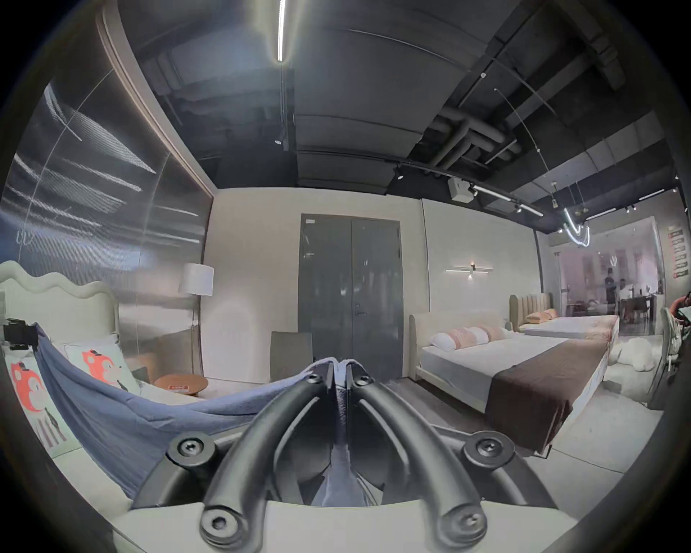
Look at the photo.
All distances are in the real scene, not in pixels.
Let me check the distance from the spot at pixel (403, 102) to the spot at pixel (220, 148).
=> Approximately 10 ft
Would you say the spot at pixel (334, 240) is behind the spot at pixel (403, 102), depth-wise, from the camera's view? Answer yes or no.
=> Yes
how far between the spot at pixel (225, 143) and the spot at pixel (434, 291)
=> Approximately 14 ft
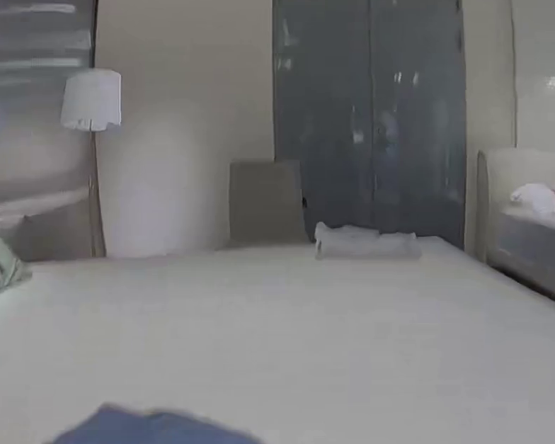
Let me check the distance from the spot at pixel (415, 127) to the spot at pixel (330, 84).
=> Approximately 2 ft
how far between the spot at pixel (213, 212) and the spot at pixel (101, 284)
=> Approximately 6 ft
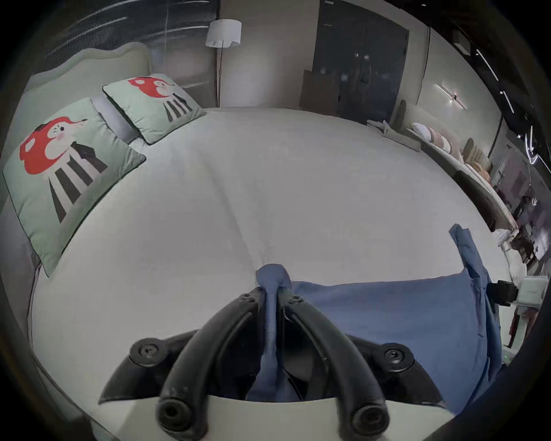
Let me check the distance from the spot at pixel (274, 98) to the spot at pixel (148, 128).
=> Approximately 7 ft
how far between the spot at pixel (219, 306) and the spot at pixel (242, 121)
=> Approximately 2 ft
